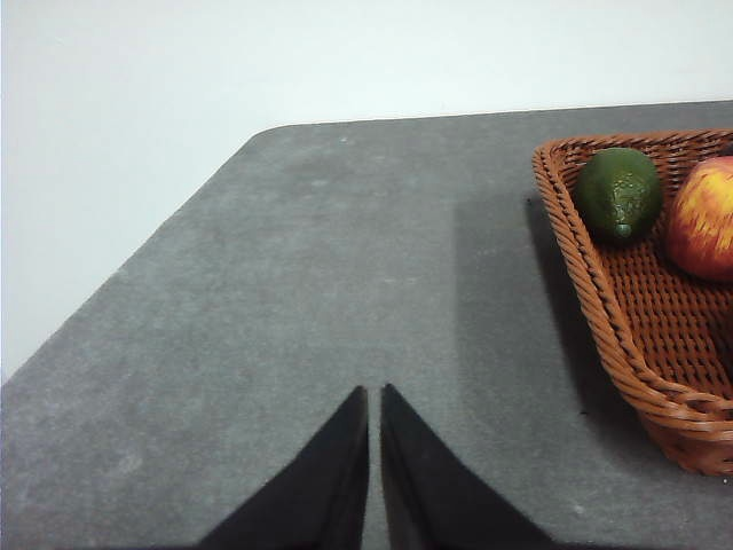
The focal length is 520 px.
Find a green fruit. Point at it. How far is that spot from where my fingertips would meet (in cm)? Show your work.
Where the fingertips would meet: at (379, 400), depth ≈ 12.3 cm
Green fruit: at (616, 194), depth ≈ 34.1 cm
Forward = object depth − fingertip depth = 34.1 − 12.3 = 21.8 cm
Right of the fingertips ≈ 15.6 cm
Down from the fingertips ≈ -8.3 cm
Straight-line distance = √(forward² + right² + down²) = √(21.8² + 15.6² + (-8.3)²) = 28.1 cm
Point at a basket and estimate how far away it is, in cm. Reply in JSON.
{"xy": [660, 321], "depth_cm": 29.9}
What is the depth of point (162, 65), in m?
0.721
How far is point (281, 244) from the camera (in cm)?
43.9
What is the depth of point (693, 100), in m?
0.664
